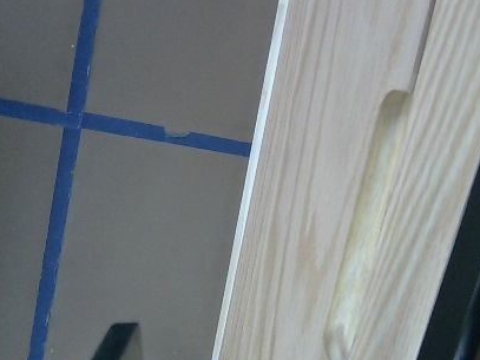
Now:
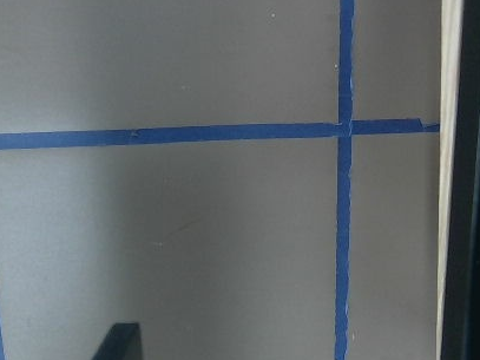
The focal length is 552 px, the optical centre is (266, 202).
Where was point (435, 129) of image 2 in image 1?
[180, 142]
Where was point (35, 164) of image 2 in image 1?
out of view
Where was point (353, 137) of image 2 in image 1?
[82, 131]
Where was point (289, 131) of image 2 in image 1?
[4, 108]
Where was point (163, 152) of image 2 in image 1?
out of view
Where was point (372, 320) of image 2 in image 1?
[77, 334]
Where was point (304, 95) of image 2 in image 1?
[29, 70]
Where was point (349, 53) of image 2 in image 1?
[91, 37]
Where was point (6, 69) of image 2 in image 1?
out of view
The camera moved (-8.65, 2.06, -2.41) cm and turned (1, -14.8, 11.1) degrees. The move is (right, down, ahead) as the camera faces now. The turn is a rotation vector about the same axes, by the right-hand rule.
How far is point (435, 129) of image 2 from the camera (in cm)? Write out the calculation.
Same point in image 1: (180, 142)
Lens distortion: small
Without the rotation = (180, 142) rotated by (-1, 14.8, -11.1) degrees = (314, 156)
Parallax in x = 314 − 435 = -121 px
Pixels from centre = 314 − 266 = 48 px
Depth = (focal length × move right − pixels from centre × move ahead) ÷ parallax = (552 × (-8.65) − 48 × (-2.41)) ÷ (-121) = (-4774.8 − (-115.68)) ÷ (-121) = -4659.12 ÷ (-121) = 38.5 cm
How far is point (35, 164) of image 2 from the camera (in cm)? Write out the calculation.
Same point in image 1: out of view, so can't triangulate
Estimated depth ≈ 34.7 cm
